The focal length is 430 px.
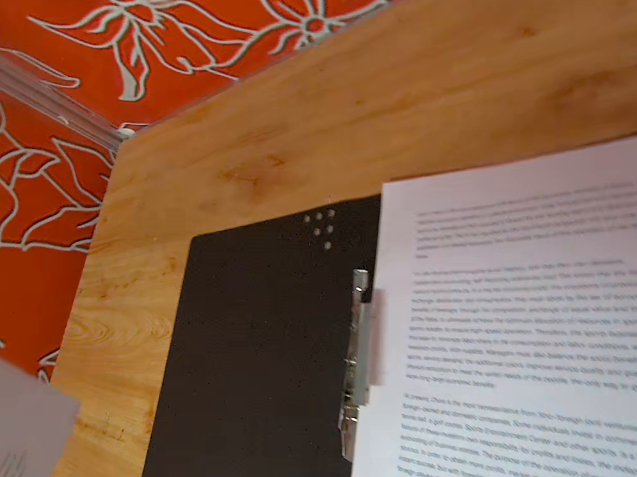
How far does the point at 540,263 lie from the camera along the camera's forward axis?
0.909ft

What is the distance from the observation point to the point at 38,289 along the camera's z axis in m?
0.724

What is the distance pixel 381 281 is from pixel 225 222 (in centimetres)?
23.7

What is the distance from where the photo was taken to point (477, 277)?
0.979 feet

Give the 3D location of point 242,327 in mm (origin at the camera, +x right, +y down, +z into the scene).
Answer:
(-78, 86, 426)

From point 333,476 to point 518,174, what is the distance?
240 mm

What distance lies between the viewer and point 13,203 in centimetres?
71.0

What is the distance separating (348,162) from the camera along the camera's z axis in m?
0.417

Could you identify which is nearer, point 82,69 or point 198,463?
point 198,463

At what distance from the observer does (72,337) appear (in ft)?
2.203

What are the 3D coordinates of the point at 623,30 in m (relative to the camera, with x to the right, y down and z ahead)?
(0.196, -0.124, 0.301)

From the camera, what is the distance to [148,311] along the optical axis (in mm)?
552

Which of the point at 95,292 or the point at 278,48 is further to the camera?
the point at 95,292

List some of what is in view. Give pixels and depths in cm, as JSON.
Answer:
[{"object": "metal clip", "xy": [358, 355], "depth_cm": 32.0}]

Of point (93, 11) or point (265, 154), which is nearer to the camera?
point (265, 154)

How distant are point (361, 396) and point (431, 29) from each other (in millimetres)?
308

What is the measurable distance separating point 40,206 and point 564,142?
0.793 m

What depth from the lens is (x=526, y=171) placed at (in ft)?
1.001
